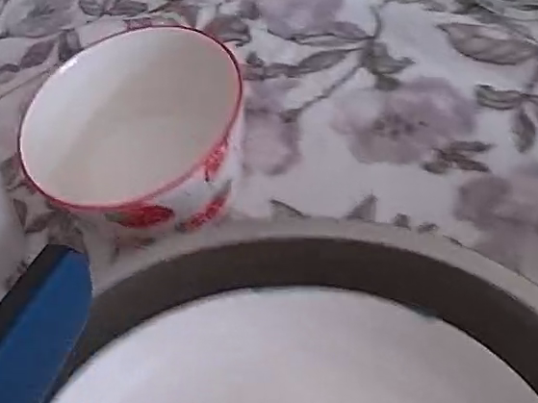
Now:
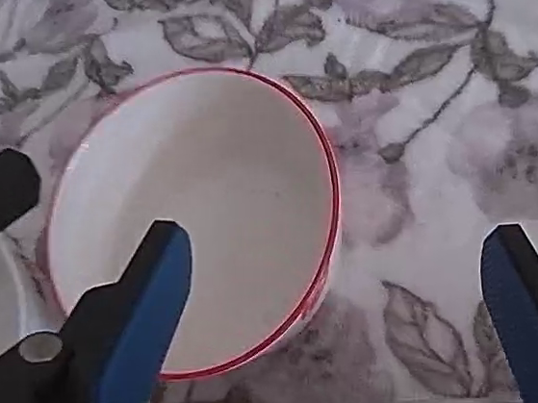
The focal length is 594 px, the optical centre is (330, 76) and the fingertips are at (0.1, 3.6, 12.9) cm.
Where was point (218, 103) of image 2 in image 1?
[164, 56]
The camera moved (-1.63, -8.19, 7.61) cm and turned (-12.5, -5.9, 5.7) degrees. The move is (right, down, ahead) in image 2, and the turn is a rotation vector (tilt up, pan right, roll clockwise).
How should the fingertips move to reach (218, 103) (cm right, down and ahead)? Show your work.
In image 1: (164, 56)
Lens distortion: small
Without the rotation = (164, 56) rotated by (12.5, 5.9, -5.7) degrees = (217, -61)
Disparity in y = -61 - 103 = -164 px
Pixels from centre = -61 - 76 = -137 px
Depth = (focal length × move down - pixels from centre × move ahead) / disparity = (594 × (-8.19) - (-137) × 7.61) / (-164) = (-4864.86 - (-1042.57)) / (-164) = -3822.29 / (-164) = 23.3 cm
Right of the camera = (x - centre x) × depth / focal length = (218 - 330) × 23.3 / 594 = -4.4 cm
Down from the camera = (y - centre y) × depth / focal length = (103 - 76) × 23.3 / 594 = 1.1 cm
From the fingertips = (right, down, depth) - fingertips = (-4.4, 1.1, 23.3) - (0.1, 3.6, 12.9) = (-4.5, -2.5, 10.4) cm
Between the fingers? no
